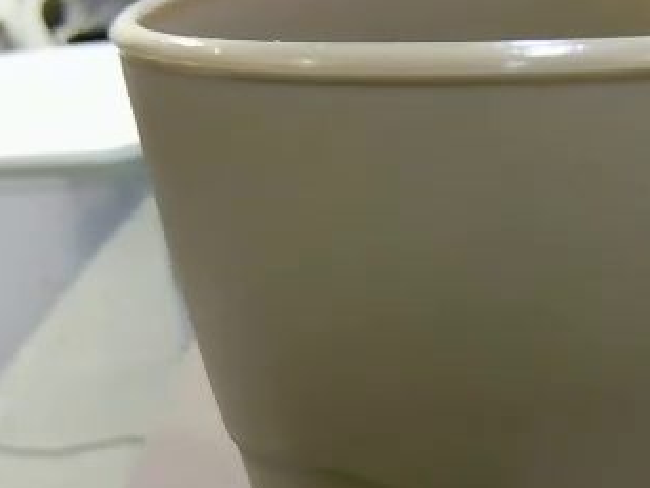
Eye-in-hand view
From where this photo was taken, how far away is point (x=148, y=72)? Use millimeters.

It's 64 mm away.

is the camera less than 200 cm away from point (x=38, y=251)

Yes.

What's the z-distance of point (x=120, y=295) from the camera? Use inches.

Point (x=120, y=295) sits about 84.6 in away.

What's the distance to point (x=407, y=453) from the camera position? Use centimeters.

7.0 cm.

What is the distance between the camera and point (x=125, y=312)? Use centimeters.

Somewhere near 207.1 cm.

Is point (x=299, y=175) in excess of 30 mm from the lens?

Yes.

